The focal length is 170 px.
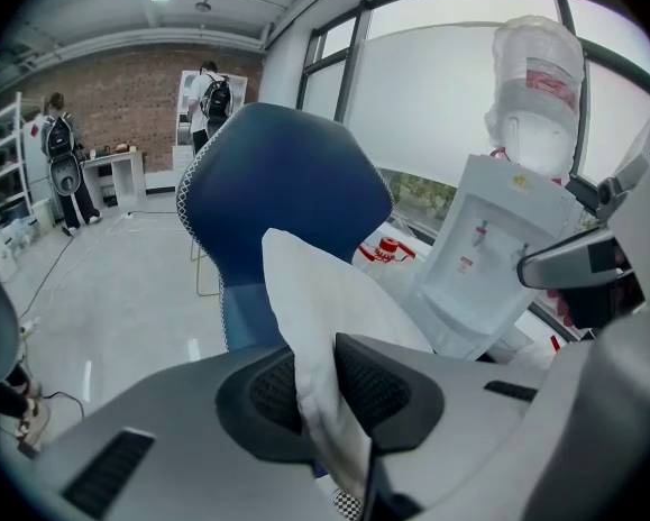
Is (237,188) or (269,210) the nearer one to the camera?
(237,188)

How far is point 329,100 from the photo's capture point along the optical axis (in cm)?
146.0

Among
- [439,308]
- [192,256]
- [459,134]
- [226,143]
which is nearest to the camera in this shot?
[226,143]

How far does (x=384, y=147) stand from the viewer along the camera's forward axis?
1.201m

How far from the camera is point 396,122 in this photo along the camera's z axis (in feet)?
3.440

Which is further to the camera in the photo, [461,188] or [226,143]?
[461,188]

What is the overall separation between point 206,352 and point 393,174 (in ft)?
5.578

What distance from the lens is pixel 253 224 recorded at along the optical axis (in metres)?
0.296

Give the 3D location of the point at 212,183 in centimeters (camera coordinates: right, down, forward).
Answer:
(-17.6, -11.9, 22.4)

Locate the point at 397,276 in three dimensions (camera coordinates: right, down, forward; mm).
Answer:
(247, 57, 551)

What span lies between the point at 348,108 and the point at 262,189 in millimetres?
1753

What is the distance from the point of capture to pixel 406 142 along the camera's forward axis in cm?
104.6

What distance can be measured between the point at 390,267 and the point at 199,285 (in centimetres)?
104.0

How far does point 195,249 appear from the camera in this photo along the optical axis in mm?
1145

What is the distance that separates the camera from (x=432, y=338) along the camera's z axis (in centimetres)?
47.1

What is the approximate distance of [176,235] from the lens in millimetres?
1258

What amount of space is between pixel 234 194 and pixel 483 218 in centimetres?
55.4

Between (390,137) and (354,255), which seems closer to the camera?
(354,255)

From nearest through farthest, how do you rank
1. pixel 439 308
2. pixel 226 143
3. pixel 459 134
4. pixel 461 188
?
pixel 226 143 → pixel 461 188 → pixel 439 308 → pixel 459 134

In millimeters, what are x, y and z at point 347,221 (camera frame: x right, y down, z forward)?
(56, -96, 412)

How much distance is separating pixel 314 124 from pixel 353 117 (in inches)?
60.04

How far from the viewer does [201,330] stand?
26.82 inches

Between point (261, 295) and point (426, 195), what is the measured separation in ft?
4.303
